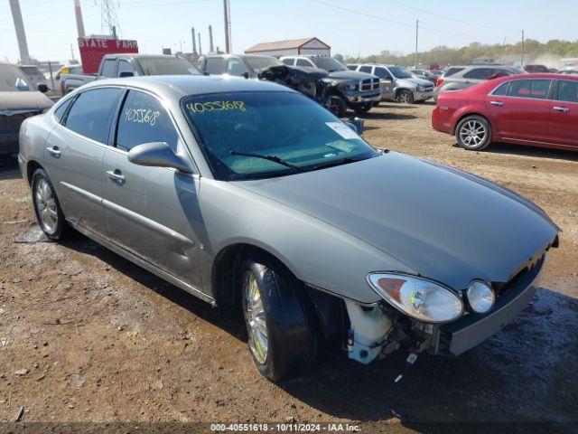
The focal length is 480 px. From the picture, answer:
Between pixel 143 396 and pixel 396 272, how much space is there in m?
1.55

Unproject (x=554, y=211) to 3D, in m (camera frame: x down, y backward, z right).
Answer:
(-0.07, -5.62, 3.10)

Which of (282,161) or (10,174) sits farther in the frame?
(10,174)

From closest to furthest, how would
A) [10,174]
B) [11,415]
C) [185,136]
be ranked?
[11,415], [185,136], [10,174]

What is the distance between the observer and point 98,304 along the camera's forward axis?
364 centimetres

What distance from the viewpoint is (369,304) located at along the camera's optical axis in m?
2.14

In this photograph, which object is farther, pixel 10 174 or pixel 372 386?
pixel 10 174

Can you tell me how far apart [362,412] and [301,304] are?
64 cm

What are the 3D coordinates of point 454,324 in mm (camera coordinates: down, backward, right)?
(484, -2174, 749)

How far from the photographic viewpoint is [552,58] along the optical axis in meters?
72.1

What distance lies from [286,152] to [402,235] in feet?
3.74

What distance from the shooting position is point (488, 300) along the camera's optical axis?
221 cm

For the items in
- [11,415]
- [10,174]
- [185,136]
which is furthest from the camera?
[10,174]

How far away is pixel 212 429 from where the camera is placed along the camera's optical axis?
2.38m

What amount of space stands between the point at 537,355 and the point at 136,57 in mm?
10069

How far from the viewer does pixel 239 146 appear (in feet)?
10.1

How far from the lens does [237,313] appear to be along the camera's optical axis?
349cm

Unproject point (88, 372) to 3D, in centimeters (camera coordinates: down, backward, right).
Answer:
(92, -284, -118)

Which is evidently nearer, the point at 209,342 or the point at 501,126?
the point at 209,342

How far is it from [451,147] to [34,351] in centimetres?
855

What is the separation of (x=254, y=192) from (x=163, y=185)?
2.37 ft

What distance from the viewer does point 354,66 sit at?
67.1 ft

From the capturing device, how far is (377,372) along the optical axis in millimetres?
2770
